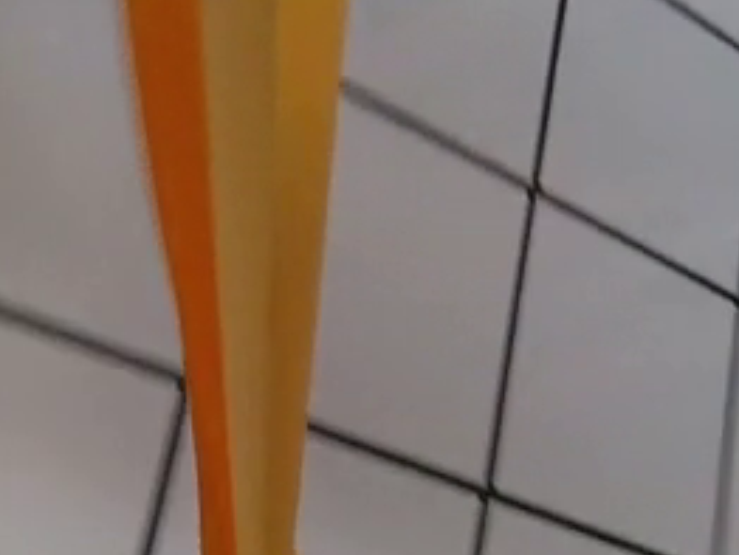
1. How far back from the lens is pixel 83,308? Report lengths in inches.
10.5 inches
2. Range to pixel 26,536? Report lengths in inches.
9.6 inches
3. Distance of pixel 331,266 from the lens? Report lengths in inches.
12.3 inches
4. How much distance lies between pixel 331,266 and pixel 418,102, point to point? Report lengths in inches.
2.5 inches
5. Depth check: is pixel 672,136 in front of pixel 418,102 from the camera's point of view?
no
